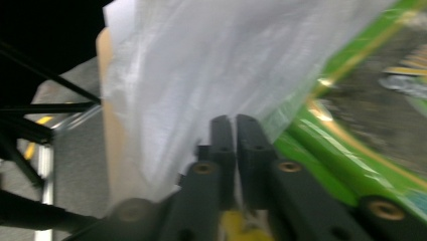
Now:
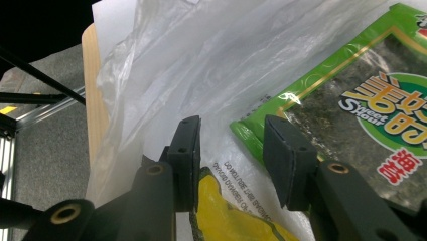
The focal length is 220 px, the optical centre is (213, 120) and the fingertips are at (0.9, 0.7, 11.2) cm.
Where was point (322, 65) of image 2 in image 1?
[358, 39]
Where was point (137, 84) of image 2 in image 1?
[152, 86]
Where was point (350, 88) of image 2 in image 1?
[393, 62]
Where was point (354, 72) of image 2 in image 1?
[398, 43]
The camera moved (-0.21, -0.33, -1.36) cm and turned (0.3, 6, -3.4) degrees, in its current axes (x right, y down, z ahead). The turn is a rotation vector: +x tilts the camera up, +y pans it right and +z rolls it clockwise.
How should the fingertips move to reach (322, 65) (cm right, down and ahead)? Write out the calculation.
In image 1: (358, 39)
Lens distortion: small, but the parallax is too slight for a reliable depth
Estimated depth ≈ 13.5 cm
Right of the camera = (x - centre x) · depth / focal length = (322 - 213) · 13.5 / 220 = 6.7 cm
Down from the camera = (y - centre y) · depth / focal length = (65 - 120) · 13.5 / 220 = -3.4 cm
Offset = (right, down, depth) - fingertips = (6.7, -3.4, 13.5) - (0.9, 0.7, 11.2) = (5.8, -4.1, 2.3) cm
Between the fingers? no
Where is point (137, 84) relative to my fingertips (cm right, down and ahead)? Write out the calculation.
In image 1: (152, 86)
Lens distortion: small
With the camera's turn undone = (152, 86) rotated by (-0.3, -6, 3.4) degrees = (129, 82)
Shift in x = 129 - 137 = -8 px, too small to triangulate
Estimated depth ≈ 16.5 cm
Right of the camera = (x - centre x) · depth / focal length = (137 - 213) · 16.5 / 220 = -5.7 cm
Down from the camera = (y - centre y) · depth / focal length = (84 - 120) · 16.5 / 220 = -2.7 cm
Offset = (right, down, depth) - fingertips = (-5.7, -2.7, 16.5) - (0.9, 0.7, 11.2) = (-6.6, -3.4, 5.3) cm
Between the fingers? no
